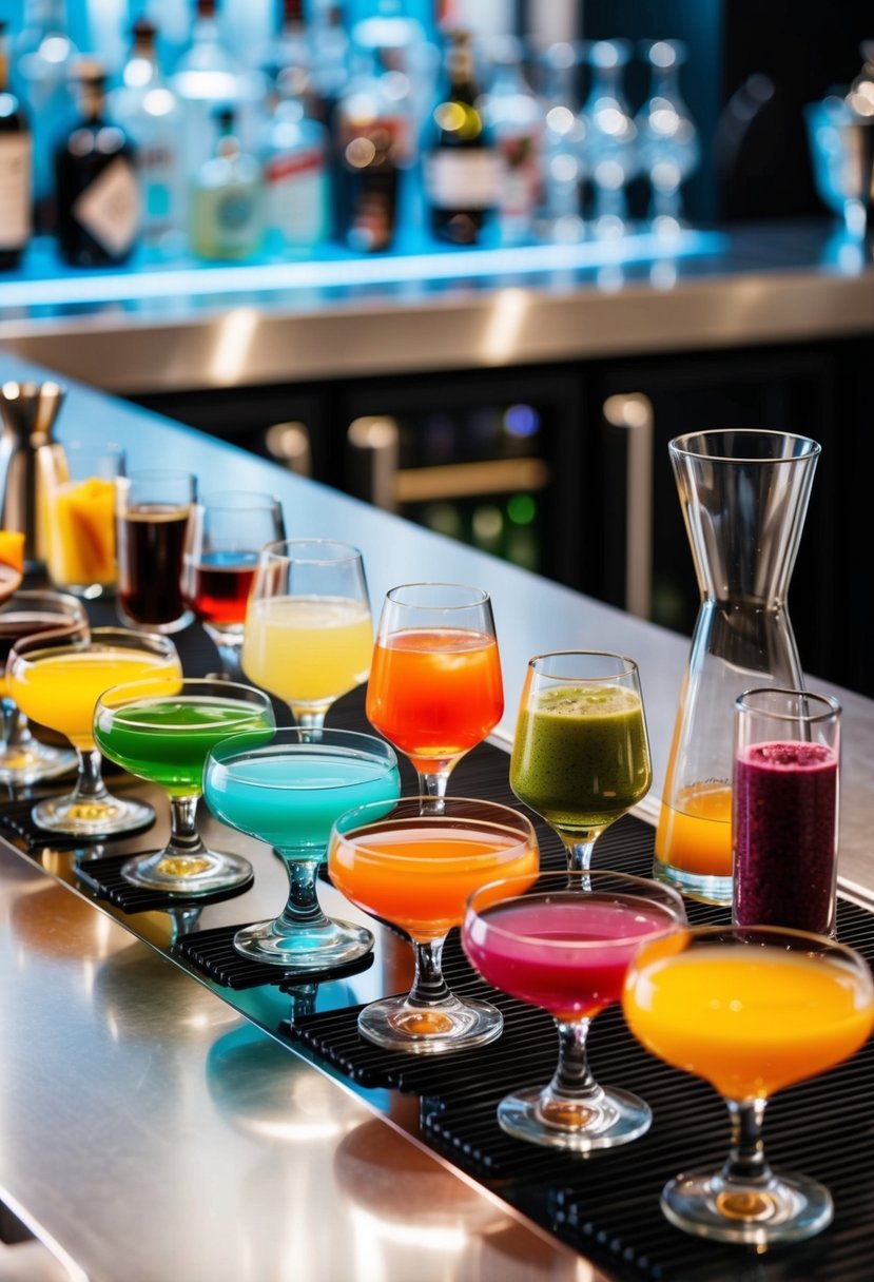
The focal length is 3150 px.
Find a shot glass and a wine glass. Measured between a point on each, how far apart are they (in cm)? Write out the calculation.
Shot glass: at (785, 808), depth ≈ 150.6 cm
Wine glass: at (571, 987), depth ≈ 138.0 cm
Offset across the image ≈ 13.0 cm
Depth offset = 150.6 - 138.0 = 12.6 cm
Total distance = √(offset across the image² + depth offset²) = √(13.0² + 12.6²) = 18.1 cm
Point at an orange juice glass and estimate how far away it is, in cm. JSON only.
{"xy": [749, 1060], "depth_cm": 131.4}
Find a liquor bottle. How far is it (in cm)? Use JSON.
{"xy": [153, 138], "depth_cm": 364.8}
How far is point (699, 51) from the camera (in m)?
4.09
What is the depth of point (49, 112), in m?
3.75
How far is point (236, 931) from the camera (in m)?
1.64
